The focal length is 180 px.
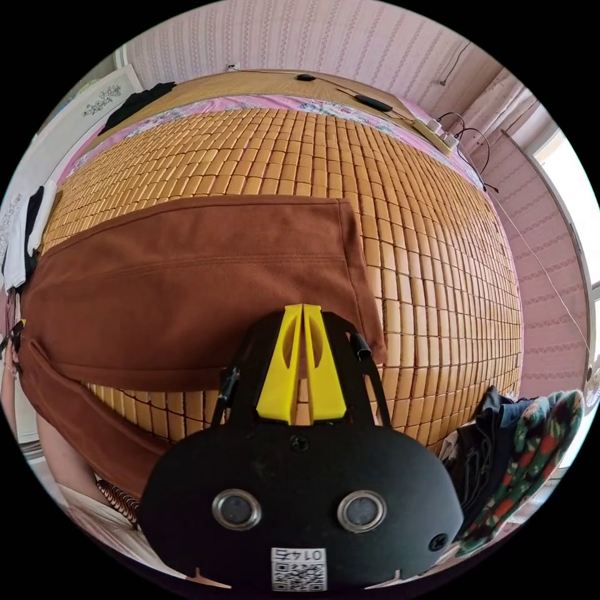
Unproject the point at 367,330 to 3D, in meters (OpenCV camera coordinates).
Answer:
(0.070, 0.024, 0.183)

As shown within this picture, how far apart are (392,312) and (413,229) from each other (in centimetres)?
15.1

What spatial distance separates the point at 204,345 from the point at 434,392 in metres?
0.293

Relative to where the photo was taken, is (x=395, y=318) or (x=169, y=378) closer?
(x=169, y=378)

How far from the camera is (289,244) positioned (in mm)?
187

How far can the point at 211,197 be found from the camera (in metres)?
0.188

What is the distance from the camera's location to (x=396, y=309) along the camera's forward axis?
200 millimetres

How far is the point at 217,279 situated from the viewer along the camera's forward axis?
16.6 cm

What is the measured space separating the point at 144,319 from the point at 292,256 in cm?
17.9

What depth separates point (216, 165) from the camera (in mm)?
211

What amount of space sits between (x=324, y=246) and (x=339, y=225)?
4.1cm

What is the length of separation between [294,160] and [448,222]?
317mm

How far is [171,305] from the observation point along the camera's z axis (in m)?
0.154

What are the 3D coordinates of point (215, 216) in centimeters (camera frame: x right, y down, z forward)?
(-10.5, -11.1, 18.3)

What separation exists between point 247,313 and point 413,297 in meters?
0.209

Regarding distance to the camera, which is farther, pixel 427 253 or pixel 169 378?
pixel 427 253

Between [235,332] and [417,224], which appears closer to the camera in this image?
[235,332]

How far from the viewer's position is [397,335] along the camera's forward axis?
0.194 m

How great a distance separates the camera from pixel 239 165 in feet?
0.704

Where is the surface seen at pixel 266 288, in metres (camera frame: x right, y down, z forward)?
(-0.036, -0.020, 0.172)

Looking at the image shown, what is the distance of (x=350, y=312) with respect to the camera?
18.3 cm
